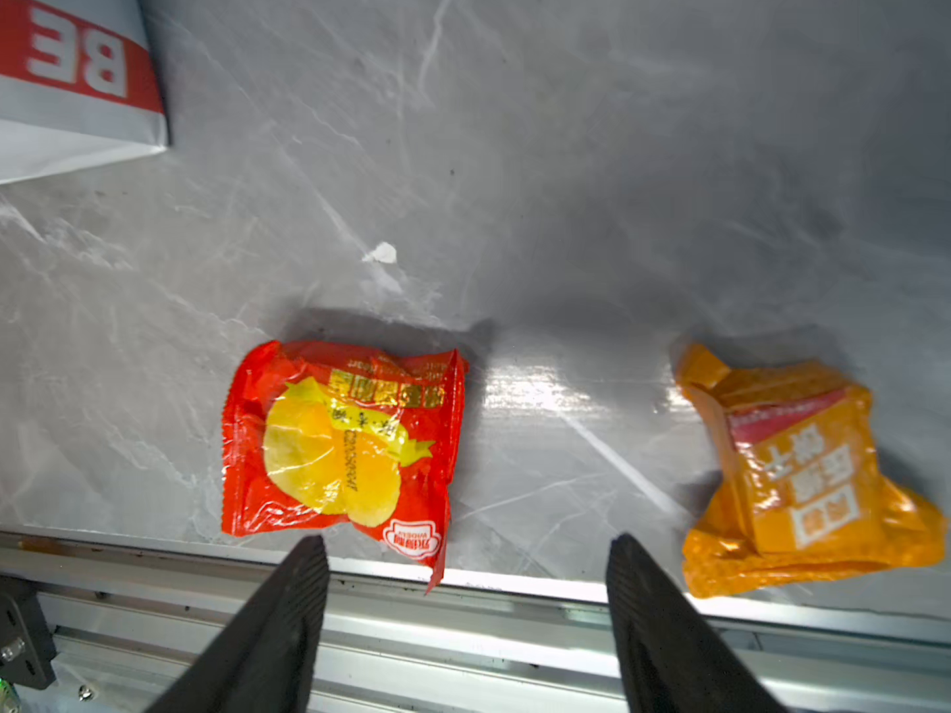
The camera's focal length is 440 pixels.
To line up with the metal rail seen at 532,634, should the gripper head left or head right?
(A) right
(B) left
(A) right

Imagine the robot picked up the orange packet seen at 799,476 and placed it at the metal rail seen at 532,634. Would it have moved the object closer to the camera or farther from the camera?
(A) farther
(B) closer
(A) farther

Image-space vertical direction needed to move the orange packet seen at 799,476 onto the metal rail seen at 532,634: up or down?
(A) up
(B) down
(B) down

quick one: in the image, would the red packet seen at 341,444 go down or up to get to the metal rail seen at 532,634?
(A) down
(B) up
(A) down

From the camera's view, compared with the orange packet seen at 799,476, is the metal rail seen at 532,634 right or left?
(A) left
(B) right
(A) left

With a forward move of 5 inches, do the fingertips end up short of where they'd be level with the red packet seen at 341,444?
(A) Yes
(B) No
(B) No

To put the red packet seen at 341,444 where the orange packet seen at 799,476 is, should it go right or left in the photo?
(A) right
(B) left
(A) right

